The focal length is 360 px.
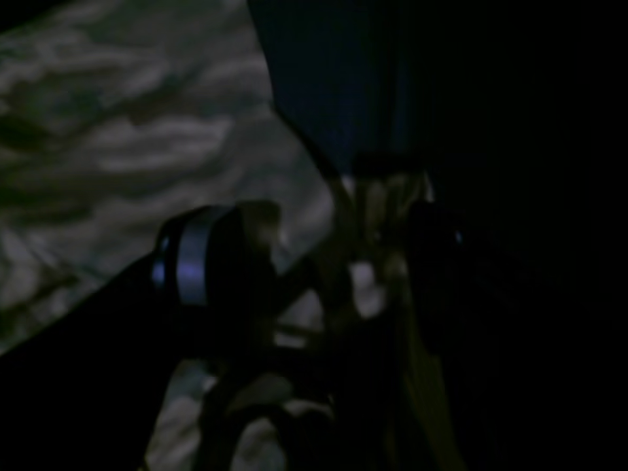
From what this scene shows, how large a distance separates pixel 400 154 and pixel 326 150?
0.139 ft

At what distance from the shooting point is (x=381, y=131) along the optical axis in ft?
0.671

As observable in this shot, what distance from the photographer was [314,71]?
0.204m

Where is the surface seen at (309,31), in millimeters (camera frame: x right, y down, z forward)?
(-2, -117, 206)

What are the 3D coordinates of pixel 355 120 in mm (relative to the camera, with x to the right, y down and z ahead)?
(24, -66, 204)

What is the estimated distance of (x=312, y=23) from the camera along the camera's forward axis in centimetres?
20.6

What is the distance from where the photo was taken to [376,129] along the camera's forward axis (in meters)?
0.204

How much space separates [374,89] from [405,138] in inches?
1.32

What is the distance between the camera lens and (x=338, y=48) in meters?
0.206

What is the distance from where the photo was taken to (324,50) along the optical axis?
20.6 centimetres

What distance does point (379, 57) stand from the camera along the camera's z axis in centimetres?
20.7

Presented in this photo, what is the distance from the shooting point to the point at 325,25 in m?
0.207

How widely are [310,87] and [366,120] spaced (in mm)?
37

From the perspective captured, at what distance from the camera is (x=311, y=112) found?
0.202 m

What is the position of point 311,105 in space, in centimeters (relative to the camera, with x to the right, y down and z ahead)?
(-0.1, -7.3, 20.2)
